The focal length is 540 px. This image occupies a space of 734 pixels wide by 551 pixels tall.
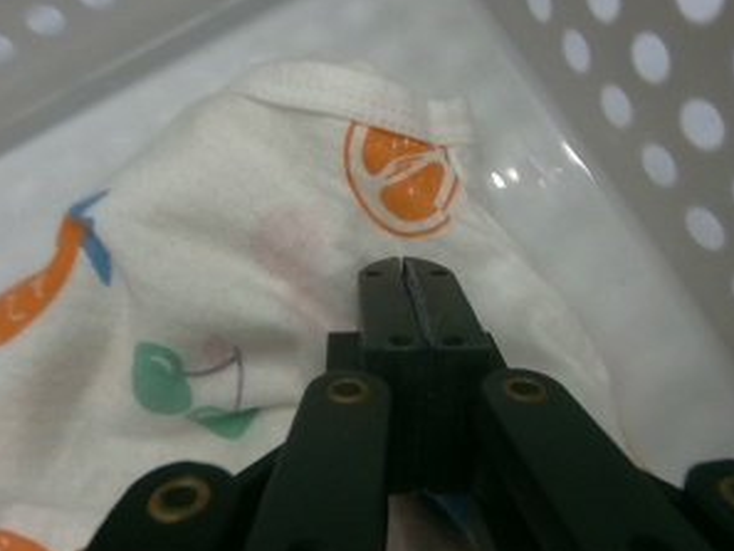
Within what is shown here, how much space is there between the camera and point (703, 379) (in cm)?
11.5

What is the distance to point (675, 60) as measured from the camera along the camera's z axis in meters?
0.089

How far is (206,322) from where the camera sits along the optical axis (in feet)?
0.325

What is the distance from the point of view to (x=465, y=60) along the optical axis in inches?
5.36

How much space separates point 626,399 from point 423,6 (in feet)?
0.358

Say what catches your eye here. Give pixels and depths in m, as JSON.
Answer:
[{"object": "fruit-print cloth", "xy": [206, 327], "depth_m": 0.099}]

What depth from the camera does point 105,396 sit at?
0.105 meters

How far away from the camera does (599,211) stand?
0.408 feet

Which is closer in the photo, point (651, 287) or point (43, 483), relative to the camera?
point (43, 483)

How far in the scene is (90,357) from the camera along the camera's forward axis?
10.6 cm

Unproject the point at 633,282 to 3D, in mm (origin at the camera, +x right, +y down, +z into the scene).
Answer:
(60, 2, 120)

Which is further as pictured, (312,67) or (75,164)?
(75,164)

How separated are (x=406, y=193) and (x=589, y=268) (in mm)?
48

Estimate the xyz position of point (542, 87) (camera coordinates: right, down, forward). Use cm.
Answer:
(4.3, -4.6, 13.0)

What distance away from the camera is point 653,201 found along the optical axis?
0.371ft

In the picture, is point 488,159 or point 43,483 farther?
point 488,159

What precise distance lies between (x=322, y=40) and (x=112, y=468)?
114 millimetres

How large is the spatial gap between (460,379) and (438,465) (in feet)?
0.046
